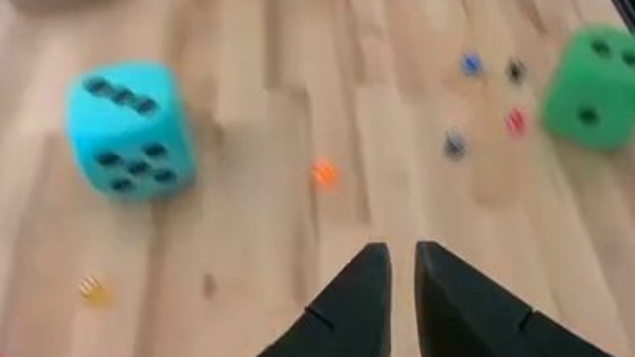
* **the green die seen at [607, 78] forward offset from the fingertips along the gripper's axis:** 14.0 inches
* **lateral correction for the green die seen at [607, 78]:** right
